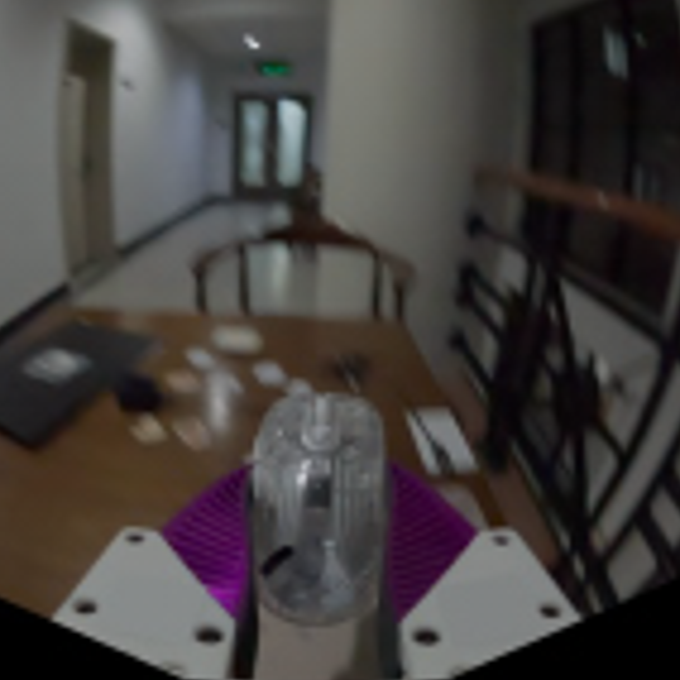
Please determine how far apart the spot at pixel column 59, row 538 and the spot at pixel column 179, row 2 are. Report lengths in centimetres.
Looks like 517.8 cm.

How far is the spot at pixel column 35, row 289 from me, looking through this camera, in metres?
Somewhere near 2.321 m.

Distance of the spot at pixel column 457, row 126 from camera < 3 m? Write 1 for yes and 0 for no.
1

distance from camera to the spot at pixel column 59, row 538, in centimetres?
I'd estimate 28.2 cm.

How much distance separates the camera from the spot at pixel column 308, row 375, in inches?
23.6 in.

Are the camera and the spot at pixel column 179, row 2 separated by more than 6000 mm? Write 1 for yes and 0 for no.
0

